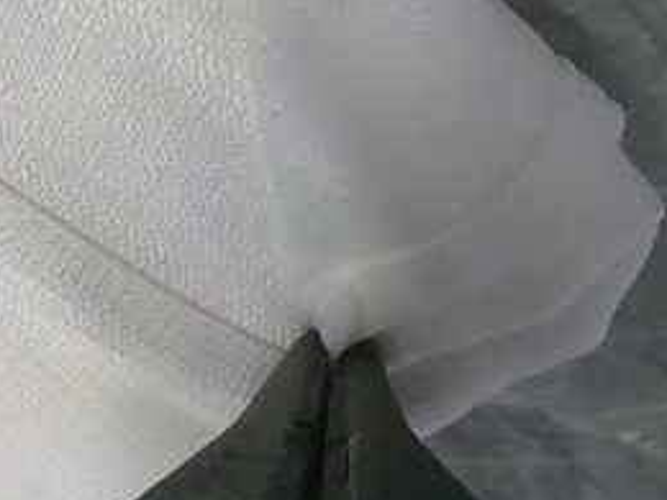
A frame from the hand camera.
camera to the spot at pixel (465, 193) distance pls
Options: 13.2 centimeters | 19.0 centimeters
13.2 centimeters
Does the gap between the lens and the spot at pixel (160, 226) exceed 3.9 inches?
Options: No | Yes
Yes
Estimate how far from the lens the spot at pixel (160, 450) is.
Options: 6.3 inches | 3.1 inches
6.3 inches
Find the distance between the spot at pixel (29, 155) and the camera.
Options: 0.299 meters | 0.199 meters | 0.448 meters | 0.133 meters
0.133 meters
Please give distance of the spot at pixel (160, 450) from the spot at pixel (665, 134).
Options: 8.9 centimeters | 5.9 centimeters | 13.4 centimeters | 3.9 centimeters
8.9 centimeters
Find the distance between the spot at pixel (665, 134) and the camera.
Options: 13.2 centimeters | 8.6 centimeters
13.2 centimeters
